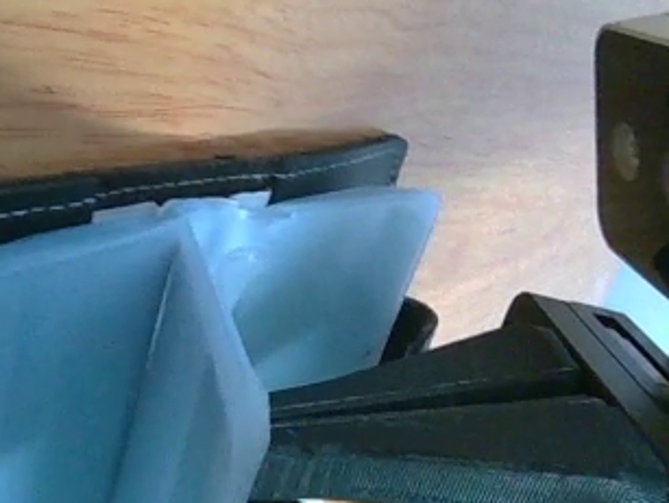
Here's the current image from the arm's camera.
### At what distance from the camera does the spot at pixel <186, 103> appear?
about 12.2 centimeters

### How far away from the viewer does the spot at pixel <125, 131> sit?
about 11.3 centimeters

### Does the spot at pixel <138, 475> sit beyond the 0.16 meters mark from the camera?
nope

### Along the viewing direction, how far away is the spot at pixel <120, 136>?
about 11.3 centimeters

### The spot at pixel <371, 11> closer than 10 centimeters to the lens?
nope

